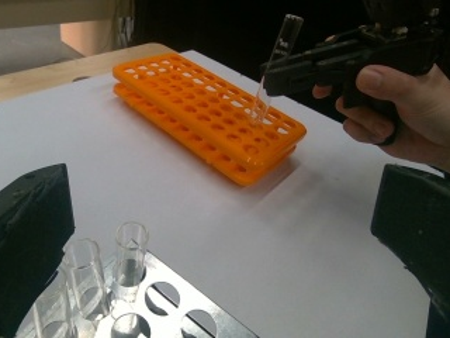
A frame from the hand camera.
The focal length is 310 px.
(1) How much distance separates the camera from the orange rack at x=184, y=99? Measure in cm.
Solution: I'd estimate 37.7cm.
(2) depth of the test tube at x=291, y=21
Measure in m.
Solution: 0.244m, roughly.
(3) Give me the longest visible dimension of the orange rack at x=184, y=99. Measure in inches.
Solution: That's around 9.7in.
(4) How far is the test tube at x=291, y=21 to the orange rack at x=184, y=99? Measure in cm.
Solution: 16.3cm or so.
